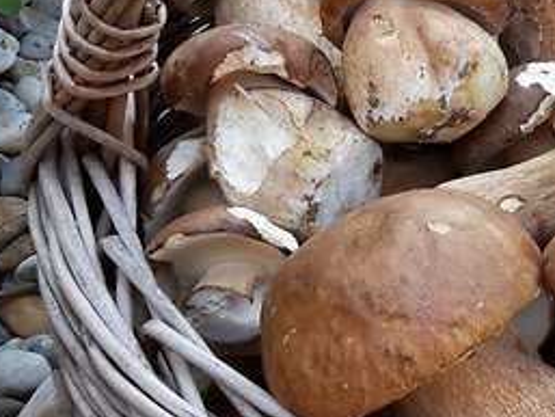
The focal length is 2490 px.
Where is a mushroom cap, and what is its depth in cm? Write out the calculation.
Position in the image: (391, 301)
Edges: (266, 377), (517, 225)
Size in the image = sqrt((517 - 266)^2 + (377 - 225)^2) = 293 px
Real size: about 11.0 cm
Depth = focal length * real size / size in the image = 2490 * 11.0 / 293 = 93.5 cm
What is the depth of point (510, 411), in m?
0.983
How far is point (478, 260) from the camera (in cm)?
94.1
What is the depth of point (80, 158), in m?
1.051
